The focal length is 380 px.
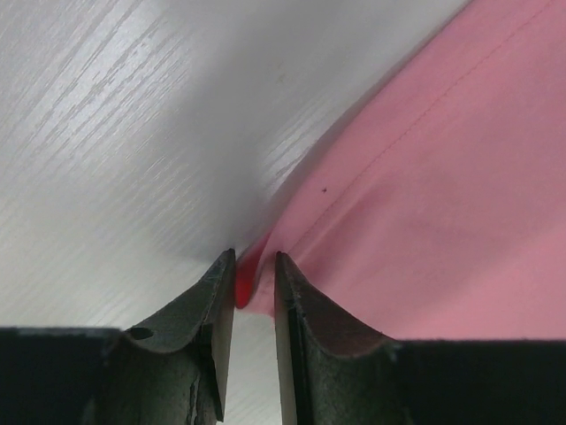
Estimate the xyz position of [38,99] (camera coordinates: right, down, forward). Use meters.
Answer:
(-0.076, -0.035, 0.112)

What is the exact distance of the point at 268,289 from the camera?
0.158 metres

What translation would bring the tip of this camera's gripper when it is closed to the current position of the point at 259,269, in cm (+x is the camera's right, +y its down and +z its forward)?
(0.2, 0.4, 0.4)

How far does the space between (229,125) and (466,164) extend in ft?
0.300

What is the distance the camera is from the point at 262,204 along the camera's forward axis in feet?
0.466

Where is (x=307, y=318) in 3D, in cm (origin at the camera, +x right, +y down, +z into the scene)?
(0.5, 2.3, 8.4)

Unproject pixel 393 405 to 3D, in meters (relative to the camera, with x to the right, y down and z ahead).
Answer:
(0.010, 0.017, 0.034)

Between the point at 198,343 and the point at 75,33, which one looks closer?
the point at 198,343

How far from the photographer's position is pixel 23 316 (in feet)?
0.472

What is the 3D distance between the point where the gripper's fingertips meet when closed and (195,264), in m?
0.023

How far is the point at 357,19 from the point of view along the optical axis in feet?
0.395

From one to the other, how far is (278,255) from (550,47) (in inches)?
4.64

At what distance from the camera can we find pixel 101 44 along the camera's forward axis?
110 mm

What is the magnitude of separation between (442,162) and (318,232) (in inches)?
2.10

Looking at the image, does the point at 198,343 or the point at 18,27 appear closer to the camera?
the point at 198,343

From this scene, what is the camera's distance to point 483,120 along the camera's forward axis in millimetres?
144

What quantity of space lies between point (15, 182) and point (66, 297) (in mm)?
49

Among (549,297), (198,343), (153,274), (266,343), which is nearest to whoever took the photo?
(198,343)

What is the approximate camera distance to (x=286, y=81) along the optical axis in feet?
0.408

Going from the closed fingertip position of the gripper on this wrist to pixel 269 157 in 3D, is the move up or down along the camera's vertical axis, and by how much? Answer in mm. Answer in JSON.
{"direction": "up", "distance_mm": 38}

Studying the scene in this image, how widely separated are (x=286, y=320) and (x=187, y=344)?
30mm

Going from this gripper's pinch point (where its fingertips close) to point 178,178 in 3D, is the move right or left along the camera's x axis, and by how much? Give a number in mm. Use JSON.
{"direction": "left", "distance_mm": 25}

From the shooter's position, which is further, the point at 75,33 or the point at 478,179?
the point at 478,179

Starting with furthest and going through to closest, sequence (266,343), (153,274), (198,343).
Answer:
(266,343), (153,274), (198,343)

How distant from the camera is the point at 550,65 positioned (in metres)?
0.139

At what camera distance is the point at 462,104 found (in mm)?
139
